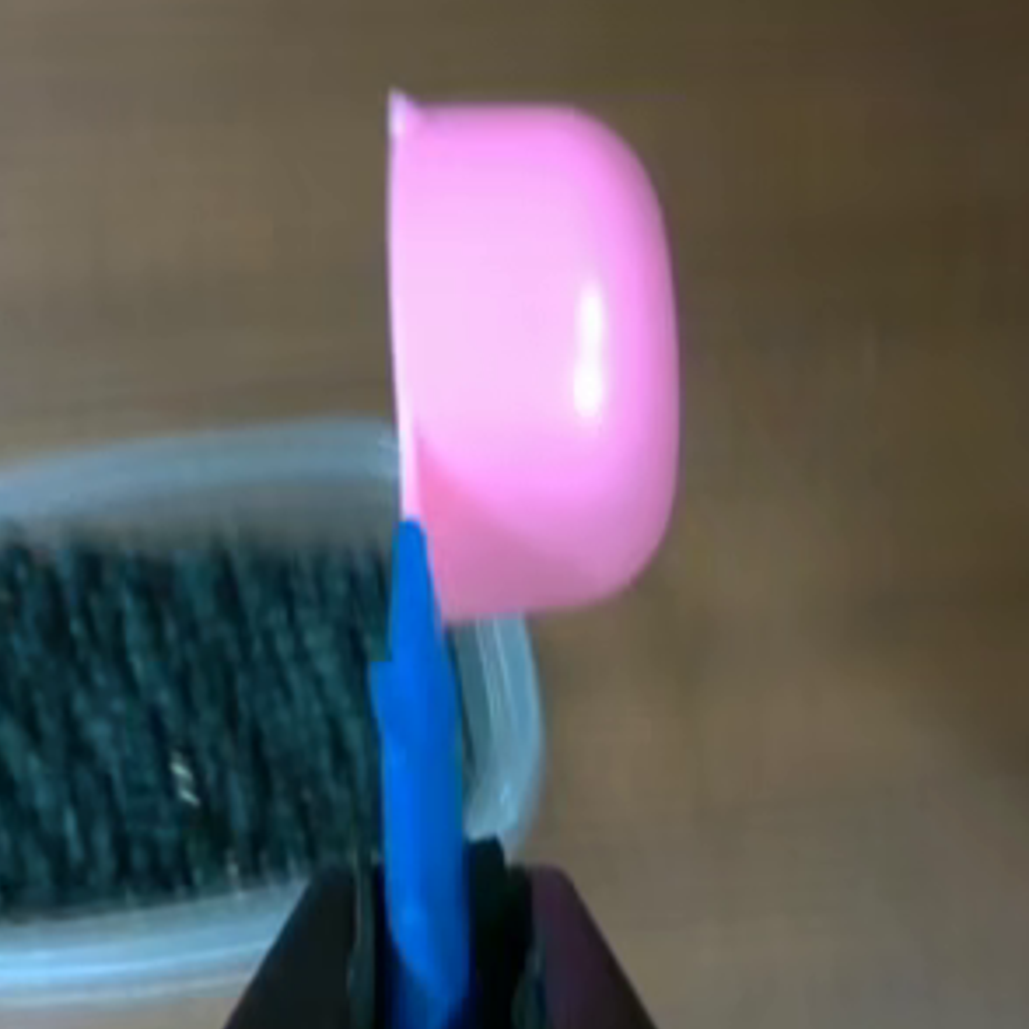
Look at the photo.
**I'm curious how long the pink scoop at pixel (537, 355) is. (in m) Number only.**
0.061

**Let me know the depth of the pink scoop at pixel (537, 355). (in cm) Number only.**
12.7

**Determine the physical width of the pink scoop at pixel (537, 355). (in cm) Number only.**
3.2

